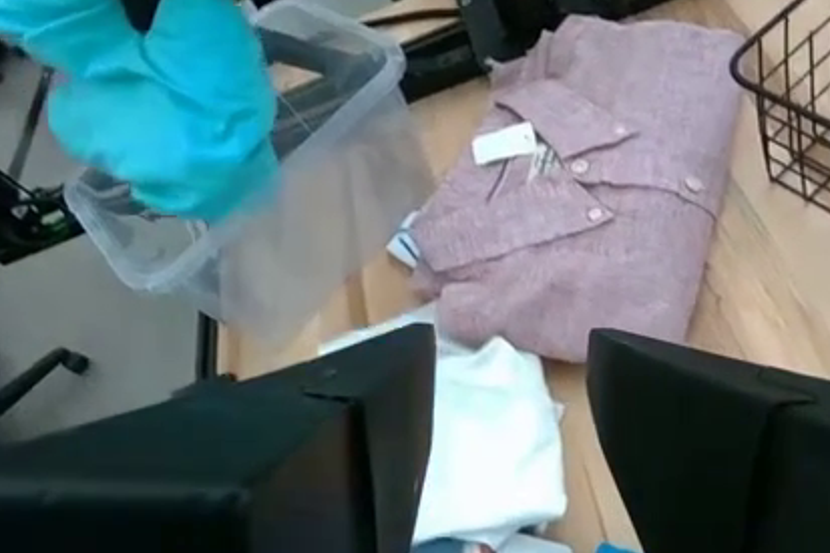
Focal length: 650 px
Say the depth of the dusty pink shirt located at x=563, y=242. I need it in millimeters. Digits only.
445
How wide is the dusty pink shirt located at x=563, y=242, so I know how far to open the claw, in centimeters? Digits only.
19.6
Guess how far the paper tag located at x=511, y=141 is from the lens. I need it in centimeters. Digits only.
52.0
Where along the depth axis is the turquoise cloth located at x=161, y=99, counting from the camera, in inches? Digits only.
16.7
